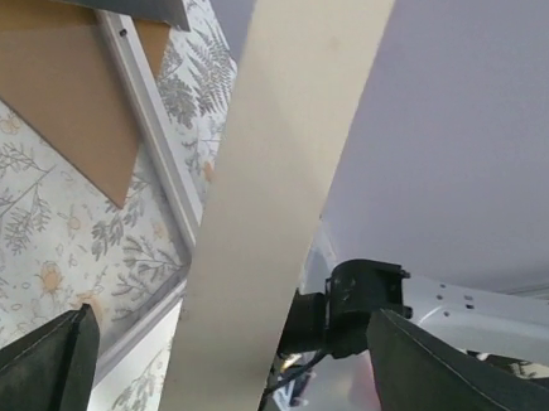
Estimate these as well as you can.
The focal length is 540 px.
Estimate how far the point at (542, 56) lies from the brown backing board @ (37, 59) in the physical scene. Measure in centimeters. Roughly is fine. Around 61cm.
Estimate how far the point at (254, 356) lies from the point at (91, 119) in the physical scene. Measure in centimeters. Roughly is fine. Around 34cm.
Estimate how far the point at (33, 310) lies from the point at (388, 291) in the physical scene. Measure in centimeters. Roughly is fine. Around 34cm.
Estimate how far the point at (17, 98) lies from the point at (176, 169) in the physical scene. Measure in centimeters. Roughly is fine. Around 15cm.
How far away does the brown backing board @ (37, 59) sit from the point where this was shot? Measure in centimeters. Roughly is fine. Around 37cm.
distance from camera to the point at (254, 356)? Measure in centimeters. Roughly is fine. Around 12cm.
How much farther than the point at (388, 291) is the point at (542, 56) from the camera? Measure in centimeters. Roughly is fine. Around 19cm.
